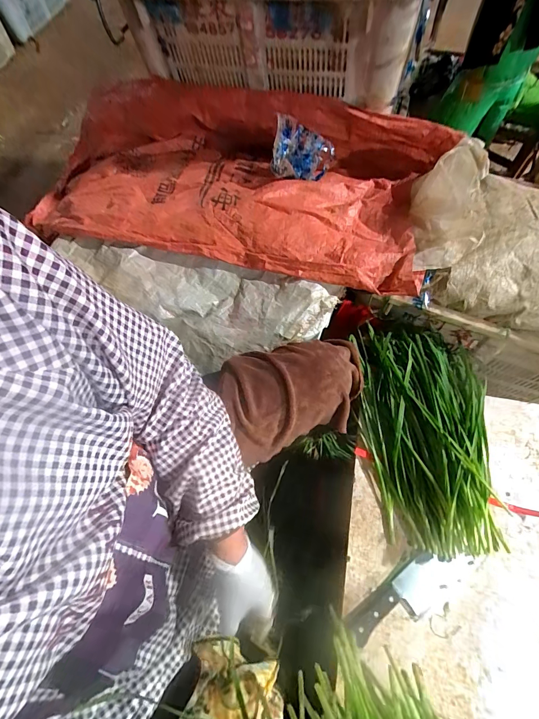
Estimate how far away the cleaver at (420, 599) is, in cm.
53.0
